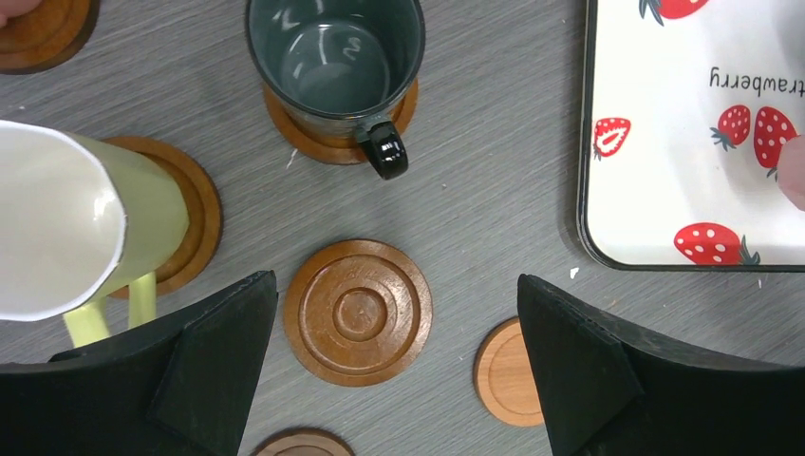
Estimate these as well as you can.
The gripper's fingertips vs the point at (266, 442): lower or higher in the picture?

The gripper's fingertips are higher in the picture.

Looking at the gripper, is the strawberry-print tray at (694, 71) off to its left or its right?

right

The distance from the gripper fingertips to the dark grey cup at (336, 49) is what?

That's about 203 mm.

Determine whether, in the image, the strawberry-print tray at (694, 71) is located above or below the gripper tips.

In the image, the strawberry-print tray at (694, 71) is above the gripper tips.

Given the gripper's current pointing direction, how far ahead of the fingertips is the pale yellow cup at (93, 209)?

I'd say 96 mm.

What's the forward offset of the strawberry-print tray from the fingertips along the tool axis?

Looks like 240 mm.

